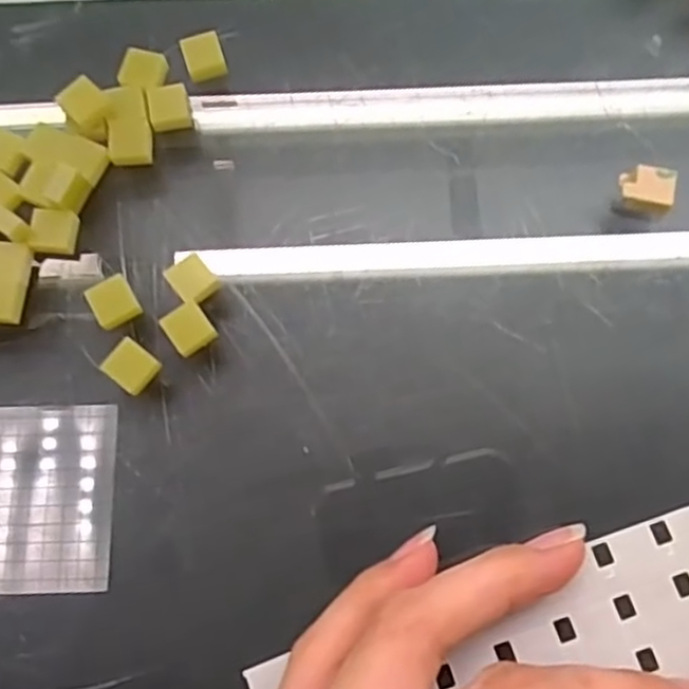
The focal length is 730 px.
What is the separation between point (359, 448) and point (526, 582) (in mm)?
51

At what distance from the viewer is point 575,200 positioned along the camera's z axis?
38.13 inches

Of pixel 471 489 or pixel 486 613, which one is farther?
pixel 471 489

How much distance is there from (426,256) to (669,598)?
627 millimetres

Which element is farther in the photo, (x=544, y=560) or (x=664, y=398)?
(x=664, y=398)

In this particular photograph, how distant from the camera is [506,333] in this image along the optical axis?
0.181 meters

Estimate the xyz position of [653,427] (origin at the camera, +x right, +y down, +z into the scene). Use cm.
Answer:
(7.4, 2.0, 17.5)

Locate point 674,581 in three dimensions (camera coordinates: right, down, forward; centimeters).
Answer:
(7.5, 5.4, 16.6)

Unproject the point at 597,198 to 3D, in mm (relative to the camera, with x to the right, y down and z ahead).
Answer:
(330, -191, 956)

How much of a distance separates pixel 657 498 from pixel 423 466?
0.179 ft

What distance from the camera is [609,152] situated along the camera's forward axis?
92.1 centimetres

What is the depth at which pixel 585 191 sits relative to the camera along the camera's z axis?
95.8cm

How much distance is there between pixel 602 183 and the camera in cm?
94.3

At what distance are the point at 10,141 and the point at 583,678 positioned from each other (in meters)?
0.186

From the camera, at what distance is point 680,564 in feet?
0.546

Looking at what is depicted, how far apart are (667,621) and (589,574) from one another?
19mm

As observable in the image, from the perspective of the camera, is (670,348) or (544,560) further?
(670,348)

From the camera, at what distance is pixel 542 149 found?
3.120ft

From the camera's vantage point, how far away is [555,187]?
3.182ft

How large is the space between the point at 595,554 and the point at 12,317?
0.499 ft

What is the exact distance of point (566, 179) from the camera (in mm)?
959
